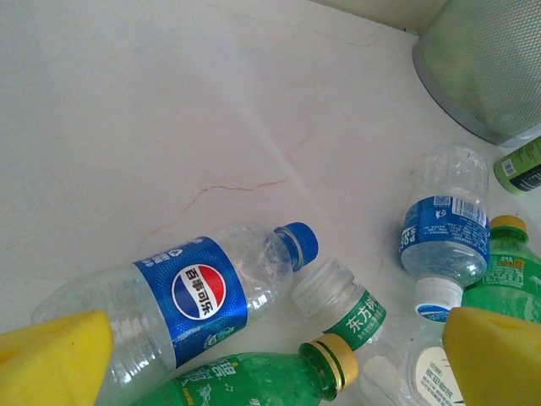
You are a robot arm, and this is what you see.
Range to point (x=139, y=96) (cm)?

About 26.6 centimetres.

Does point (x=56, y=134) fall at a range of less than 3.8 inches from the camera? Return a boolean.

False

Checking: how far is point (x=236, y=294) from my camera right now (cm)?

About 17.0 centimetres.

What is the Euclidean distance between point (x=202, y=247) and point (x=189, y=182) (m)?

About 0.084 metres.

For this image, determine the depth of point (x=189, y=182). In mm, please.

About 248 millimetres.

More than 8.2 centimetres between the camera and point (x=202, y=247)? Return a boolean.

True

